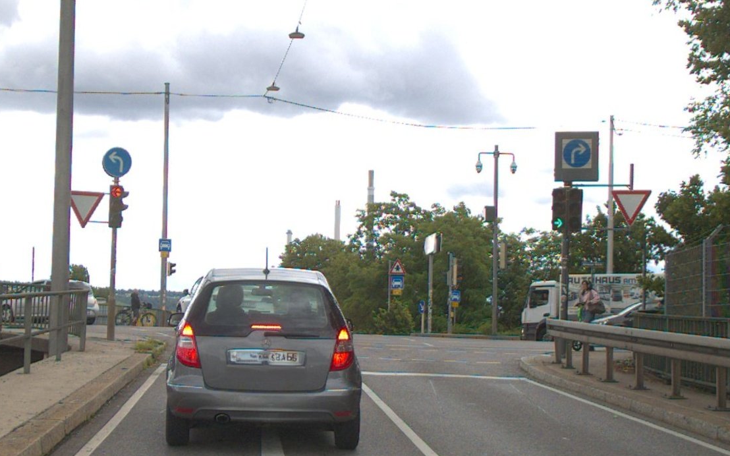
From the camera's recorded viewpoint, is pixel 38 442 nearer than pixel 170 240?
Yes

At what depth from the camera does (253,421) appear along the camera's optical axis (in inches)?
347

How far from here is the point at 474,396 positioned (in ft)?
48.4

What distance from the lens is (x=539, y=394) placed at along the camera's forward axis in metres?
15.2

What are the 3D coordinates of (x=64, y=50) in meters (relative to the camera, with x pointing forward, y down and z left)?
(18.49, -2.98, 5.28)

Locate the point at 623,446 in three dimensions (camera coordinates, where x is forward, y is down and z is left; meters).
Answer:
(10.35, 2.00, -2.48)

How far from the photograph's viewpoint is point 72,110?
18399 mm

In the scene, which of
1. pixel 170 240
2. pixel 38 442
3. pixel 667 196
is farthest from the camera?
pixel 170 240

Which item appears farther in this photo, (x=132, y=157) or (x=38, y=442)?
(x=132, y=157)

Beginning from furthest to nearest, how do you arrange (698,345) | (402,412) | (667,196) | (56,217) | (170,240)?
(170,240)
(667,196)
(56,217)
(698,345)
(402,412)

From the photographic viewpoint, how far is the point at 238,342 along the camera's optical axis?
351 inches

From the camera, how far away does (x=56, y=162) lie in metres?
18.3

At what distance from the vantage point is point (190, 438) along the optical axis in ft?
29.8

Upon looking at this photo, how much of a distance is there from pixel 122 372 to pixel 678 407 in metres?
7.05

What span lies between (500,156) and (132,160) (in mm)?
17926

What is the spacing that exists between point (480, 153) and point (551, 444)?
2739 cm

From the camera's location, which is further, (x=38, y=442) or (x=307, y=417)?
(x=307, y=417)

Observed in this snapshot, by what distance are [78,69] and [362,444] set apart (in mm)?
11559

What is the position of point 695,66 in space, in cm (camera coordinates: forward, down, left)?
(2261, -316, -678)

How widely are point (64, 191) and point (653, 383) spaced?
10151mm

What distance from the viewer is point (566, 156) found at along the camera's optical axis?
23.0 metres

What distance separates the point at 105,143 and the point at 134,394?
980 cm

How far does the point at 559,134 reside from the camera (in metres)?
23.1
